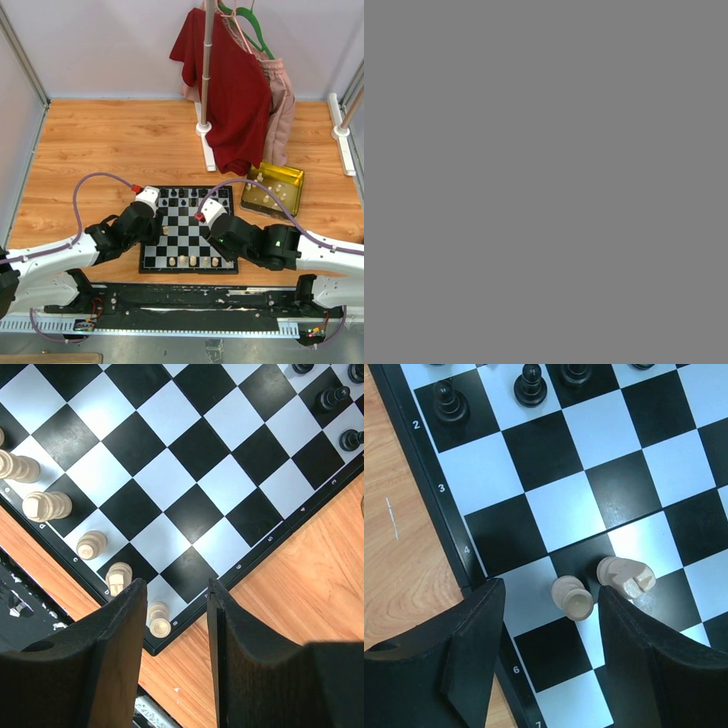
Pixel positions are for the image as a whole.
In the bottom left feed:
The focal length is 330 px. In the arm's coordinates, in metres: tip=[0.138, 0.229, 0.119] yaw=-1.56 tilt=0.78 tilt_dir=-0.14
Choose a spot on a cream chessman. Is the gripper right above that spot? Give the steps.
Cream chessman: pixel (159, 619)
Going straight down, the gripper lands at: (163, 558)
Error right in the picture ≈ -0.004 m
Error up in the picture ≈ -0.034 m
Picture right, in the arm's axes = (cos(yaw), sin(yaw)) = (cos(-1.56), sin(-1.56)) = (0.011, -1.000)
Picture up, in the arm's axes = (-sin(yaw), cos(yaw)) = (1.000, 0.011)
Move = error right × picture right + error up × picture up = -0.004 × (0.011, -1.000) + (-0.034) × (1.000, 0.011) = (-0.034, 0.004) m
New position = tip + move = (0.138, 0.229) + (-0.034, 0.004) = (0.104, 0.233) m
Distance to move = √((-0.034)² + 0.004²) = 0.034 m
Lined up (within 0.02 m)? 0.034 ≥ 0.02, so no
